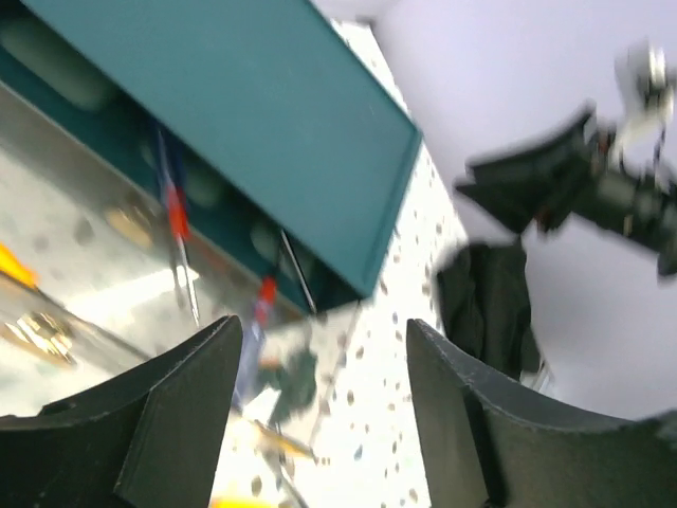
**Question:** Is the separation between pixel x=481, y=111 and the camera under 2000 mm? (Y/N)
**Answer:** Y

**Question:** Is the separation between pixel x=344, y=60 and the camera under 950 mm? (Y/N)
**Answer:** Y

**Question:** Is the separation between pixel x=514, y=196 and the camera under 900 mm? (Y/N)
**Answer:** Y

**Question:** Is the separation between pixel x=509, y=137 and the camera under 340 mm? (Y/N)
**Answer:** N

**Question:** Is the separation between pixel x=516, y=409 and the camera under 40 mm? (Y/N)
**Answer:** N

